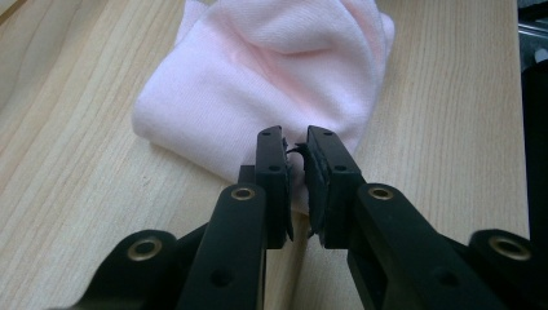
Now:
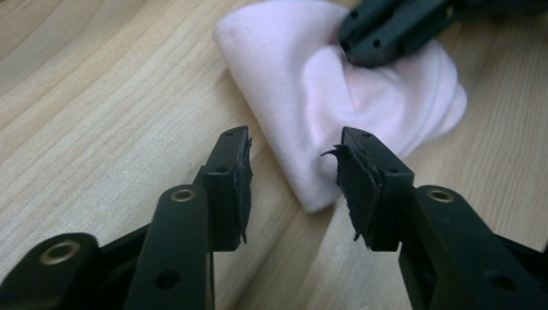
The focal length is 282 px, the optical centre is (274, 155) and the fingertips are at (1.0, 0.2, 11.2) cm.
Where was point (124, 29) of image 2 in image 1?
[51, 74]
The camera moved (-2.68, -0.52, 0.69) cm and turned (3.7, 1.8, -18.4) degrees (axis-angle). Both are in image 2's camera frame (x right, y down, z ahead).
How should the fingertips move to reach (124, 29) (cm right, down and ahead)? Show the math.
In image 1: (51, 74)
Lens distortion: small
Without the rotation = (51, 74) rotated by (-3.7, -1.8, 18.4) degrees = (77, 24)
Shift in x = 77 - 124 = -47 px
Pixels from centre = 77 - 274 = -197 px
Depth = (focal length × move right - pixels from centre × move ahead) / shift = (282 × (-2.68) - (-197) × 0.69) / (-47) = (-755.76 - (-135.93)) / (-47) = -619.83 / (-47) = 13.2 cm
Right of the camera = (x - centre x) × depth / focal length = (124 - 274) × 13.2 / 282 = -7.0 cm
Down from the camera = (y - centre y) × depth / focal length = (29 - 155) × 13.2 / 282 = -5.9 cm
Offset = (right, down, depth) - fingertips = (-7.0, -5.9, 13.2) - (1.0, 0.2, 11.2) = (-8.0, -6.1, 2.0) cm
Between the fingers? no
